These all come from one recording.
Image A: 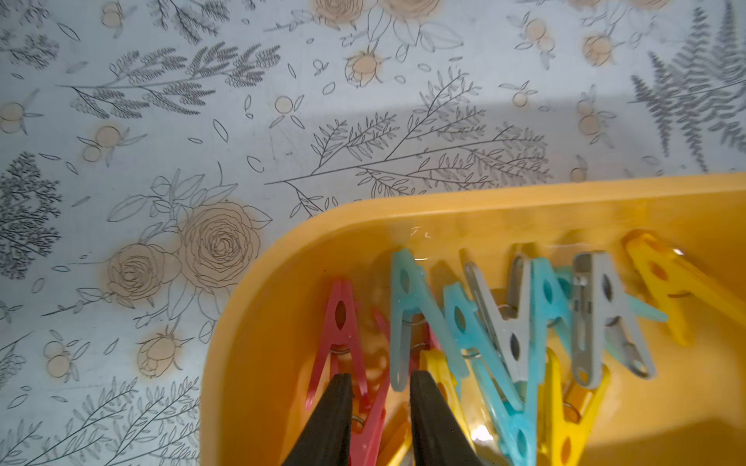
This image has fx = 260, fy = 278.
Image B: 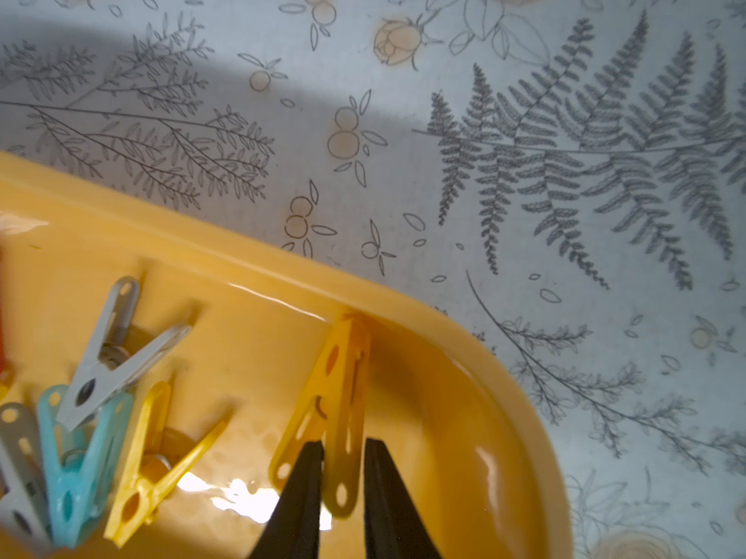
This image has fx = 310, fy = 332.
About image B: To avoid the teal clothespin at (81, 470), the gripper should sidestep right.
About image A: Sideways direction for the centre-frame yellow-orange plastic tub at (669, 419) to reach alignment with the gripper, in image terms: left.
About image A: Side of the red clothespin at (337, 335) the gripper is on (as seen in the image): right
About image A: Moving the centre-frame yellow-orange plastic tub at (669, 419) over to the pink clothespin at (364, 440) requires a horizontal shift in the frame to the left.
